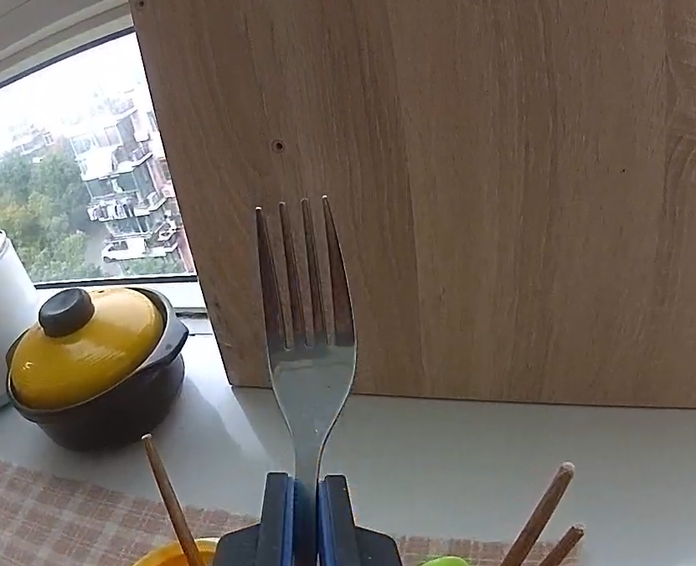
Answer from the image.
The large wooden board @ (510,122) sits 29.5 cm from the camera.
The depth of the spot at pixel (301,120) is 32.4 cm.
Of the spot at pixel (100,251) and the metal fork @ (306,340), the camera is closer to the metal fork @ (306,340).
The estimated depth of the spot at pixel (415,547) from the camera is 29.7 cm.
